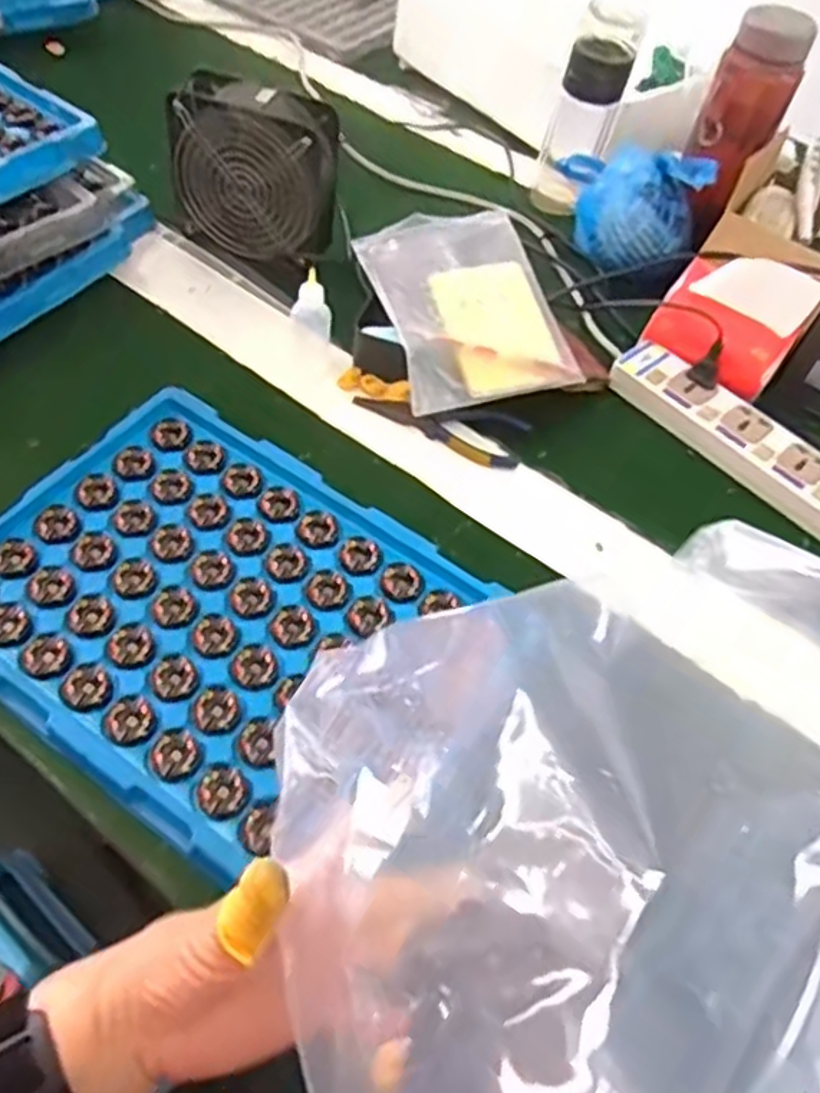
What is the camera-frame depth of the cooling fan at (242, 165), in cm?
78.4
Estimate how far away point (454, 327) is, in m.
0.698
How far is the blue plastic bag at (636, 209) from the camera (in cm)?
84.4
